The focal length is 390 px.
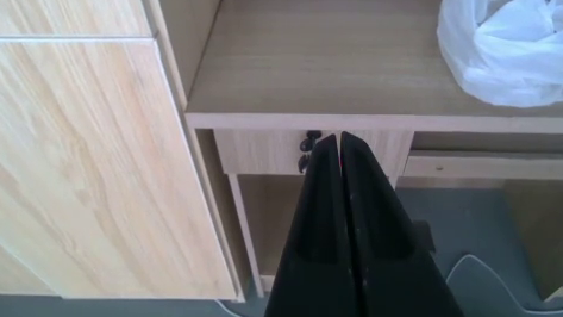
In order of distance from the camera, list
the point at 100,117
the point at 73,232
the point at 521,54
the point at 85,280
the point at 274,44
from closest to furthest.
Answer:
the point at 521,54
the point at 100,117
the point at 274,44
the point at 73,232
the point at 85,280

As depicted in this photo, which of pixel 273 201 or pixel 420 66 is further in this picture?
pixel 273 201

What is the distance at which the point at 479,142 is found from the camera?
0.561 m

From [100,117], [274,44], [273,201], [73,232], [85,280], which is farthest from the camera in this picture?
[273,201]

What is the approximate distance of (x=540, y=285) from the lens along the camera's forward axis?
0.965 metres

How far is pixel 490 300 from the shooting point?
97.0 centimetres

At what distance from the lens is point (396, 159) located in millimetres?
565

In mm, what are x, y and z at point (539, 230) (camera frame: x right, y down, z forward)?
(664, 185, 965)

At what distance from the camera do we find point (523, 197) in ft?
3.438

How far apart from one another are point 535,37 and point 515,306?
0.796 metres

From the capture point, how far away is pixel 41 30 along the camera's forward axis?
0.417 meters

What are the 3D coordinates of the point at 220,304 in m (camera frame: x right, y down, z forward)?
(-0.148, 0.364, 0.977)

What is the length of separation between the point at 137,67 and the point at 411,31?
409 millimetres

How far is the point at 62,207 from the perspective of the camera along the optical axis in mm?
663

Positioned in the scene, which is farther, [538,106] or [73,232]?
[73,232]

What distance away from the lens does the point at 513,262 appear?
1.026 m

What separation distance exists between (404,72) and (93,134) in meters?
0.428

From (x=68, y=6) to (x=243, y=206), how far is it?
1.324ft

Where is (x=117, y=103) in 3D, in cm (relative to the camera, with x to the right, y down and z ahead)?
(-19.8, -6.7, 48.7)

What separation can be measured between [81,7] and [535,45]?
490 mm

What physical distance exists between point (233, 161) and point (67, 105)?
0.222 meters

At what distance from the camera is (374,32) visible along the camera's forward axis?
1.985 feet

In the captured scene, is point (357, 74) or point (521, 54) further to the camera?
point (357, 74)
